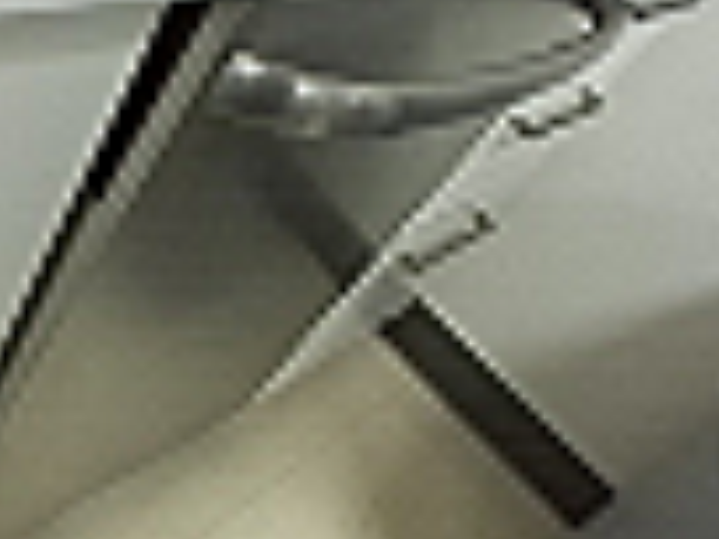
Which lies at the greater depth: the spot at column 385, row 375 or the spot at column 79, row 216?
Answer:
The spot at column 385, row 375.
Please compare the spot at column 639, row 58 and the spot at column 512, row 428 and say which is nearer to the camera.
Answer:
The spot at column 639, row 58.
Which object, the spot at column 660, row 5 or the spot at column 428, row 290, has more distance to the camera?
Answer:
The spot at column 428, row 290.
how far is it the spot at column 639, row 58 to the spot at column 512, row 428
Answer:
0.63 metres.
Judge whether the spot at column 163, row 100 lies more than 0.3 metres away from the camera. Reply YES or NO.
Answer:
YES.
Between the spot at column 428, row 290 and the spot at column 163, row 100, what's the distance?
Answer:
1.26 metres.
